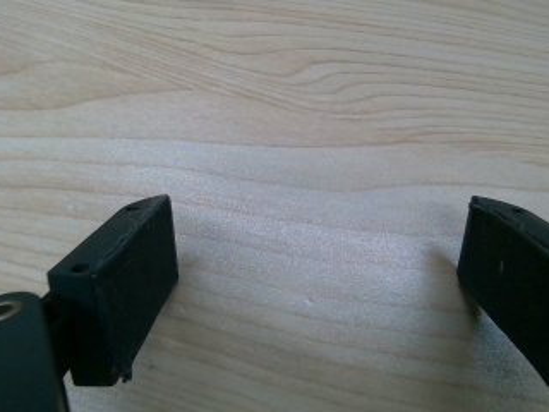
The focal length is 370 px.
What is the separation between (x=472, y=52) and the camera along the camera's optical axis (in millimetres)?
141

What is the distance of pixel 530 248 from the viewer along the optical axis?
67mm

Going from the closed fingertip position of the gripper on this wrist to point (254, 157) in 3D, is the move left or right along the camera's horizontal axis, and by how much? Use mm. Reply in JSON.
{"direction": "left", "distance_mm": 19}

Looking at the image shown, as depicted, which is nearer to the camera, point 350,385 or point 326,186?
point 350,385

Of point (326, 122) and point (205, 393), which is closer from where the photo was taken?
point (205, 393)

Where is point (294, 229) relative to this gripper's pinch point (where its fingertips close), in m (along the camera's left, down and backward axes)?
(0.007, 0.000, 0.003)

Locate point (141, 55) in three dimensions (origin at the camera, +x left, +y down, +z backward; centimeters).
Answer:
(5.0, -5.7, -14.3)

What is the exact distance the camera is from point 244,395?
0.294 ft

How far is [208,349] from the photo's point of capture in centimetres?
9.5

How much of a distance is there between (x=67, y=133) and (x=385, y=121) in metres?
0.107

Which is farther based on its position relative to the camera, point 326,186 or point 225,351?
point 326,186

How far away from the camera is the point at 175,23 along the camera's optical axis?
151mm

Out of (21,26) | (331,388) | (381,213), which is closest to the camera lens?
(331,388)

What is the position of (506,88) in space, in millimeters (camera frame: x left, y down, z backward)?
(-85, -43, -132)

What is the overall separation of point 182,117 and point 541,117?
125 mm

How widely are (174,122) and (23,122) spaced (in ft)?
0.170

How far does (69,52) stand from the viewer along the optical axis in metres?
0.145

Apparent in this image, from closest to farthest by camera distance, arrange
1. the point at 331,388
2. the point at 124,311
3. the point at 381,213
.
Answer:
the point at 124,311, the point at 331,388, the point at 381,213

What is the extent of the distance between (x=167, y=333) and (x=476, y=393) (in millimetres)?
78

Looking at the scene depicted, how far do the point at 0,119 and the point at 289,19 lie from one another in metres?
0.112

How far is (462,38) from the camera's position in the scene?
0.474 feet

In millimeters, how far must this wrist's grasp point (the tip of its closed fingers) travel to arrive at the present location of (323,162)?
22

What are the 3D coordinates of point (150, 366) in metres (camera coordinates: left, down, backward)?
(0.031, 0.040, -0.093)

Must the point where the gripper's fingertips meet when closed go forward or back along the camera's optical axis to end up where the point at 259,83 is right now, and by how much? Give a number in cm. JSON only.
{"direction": "forward", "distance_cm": 2.3}

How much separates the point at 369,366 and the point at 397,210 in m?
0.045

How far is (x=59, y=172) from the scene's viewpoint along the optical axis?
0.120m

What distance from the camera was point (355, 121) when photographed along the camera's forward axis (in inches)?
4.98
